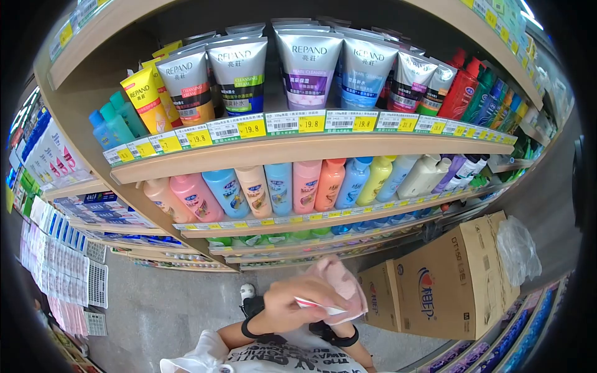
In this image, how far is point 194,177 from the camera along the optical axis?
15.10 inches

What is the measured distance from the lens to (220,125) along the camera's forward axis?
0.233 metres

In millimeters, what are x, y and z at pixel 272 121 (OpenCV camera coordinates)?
(-32, -83, 241)

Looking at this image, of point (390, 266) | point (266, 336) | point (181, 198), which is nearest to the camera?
point (266, 336)

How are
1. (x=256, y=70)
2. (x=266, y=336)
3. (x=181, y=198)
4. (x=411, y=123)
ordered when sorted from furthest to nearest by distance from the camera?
(x=181, y=198) → (x=411, y=123) → (x=266, y=336) → (x=256, y=70)

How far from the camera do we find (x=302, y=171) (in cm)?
38.1

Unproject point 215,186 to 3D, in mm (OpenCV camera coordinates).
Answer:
(-184, 5, 406)

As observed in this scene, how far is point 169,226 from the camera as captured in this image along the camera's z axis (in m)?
0.480

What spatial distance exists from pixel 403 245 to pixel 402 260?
0.541 m

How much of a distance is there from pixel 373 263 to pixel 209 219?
57.54 inches

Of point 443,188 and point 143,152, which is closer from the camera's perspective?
point 143,152

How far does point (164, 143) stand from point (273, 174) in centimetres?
22.9

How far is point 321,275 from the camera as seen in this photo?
27.6 centimetres

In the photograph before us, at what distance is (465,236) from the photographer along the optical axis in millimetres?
415

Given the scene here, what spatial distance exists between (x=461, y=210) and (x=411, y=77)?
1.170 m

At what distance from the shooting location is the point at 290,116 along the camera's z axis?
0.780 feet

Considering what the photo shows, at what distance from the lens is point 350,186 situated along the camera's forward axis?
454 mm

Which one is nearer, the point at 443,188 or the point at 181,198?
the point at 181,198

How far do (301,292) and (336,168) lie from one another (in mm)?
299

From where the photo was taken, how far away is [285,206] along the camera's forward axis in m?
0.509

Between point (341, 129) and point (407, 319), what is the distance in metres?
0.963

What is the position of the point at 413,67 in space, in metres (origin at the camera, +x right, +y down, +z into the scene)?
(0.173, -0.172, 0.203)

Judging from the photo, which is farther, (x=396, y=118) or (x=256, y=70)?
(x=396, y=118)
